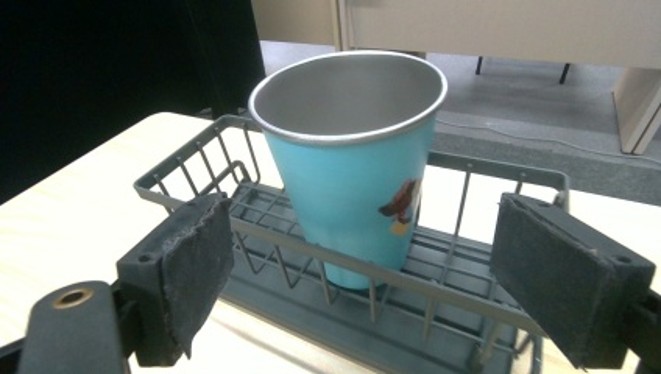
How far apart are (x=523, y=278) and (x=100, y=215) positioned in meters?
0.396

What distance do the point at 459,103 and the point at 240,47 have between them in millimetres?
1078

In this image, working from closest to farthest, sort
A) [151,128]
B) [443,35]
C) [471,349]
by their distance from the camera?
[471,349], [151,128], [443,35]

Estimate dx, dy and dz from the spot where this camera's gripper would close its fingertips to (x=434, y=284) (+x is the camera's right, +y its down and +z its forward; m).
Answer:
(0.033, 0.033, 0.024)

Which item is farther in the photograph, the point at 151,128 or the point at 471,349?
the point at 151,128

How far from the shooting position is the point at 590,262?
6.5 centimetres

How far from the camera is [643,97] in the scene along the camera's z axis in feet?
4.112

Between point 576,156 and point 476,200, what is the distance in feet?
4.278

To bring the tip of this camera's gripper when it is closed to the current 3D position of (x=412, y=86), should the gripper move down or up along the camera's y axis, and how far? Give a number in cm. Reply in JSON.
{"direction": "up", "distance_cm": 5.7}

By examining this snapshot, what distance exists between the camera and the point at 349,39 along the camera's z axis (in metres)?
1.609

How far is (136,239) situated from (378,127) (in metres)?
0.261

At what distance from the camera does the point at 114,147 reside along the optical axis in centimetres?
46.1

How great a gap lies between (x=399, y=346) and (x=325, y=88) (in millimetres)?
159

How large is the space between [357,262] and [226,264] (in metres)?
0.070

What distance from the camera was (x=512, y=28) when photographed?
1.268 m

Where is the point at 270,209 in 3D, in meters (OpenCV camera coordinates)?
(-0.049, 0.019, 0.277)

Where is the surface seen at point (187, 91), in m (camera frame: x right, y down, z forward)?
(-0.568, -0.383, 1.351)

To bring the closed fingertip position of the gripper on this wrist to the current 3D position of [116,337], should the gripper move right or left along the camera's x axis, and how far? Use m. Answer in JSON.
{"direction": "left", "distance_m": 0.041}

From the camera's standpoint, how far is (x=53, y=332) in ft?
0.170

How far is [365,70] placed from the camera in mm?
184

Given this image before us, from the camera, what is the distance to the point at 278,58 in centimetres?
233.5

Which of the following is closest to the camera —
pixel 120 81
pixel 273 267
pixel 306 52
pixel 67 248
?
pixel 273 267

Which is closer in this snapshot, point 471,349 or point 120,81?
point 471,349

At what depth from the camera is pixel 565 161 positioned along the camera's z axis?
4.269ft

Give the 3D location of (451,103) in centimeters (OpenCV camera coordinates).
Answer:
(61.5, -42.2, 171.5)

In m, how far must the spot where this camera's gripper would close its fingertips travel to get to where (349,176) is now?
0.021

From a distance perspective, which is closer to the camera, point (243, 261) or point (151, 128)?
point (243, 261)
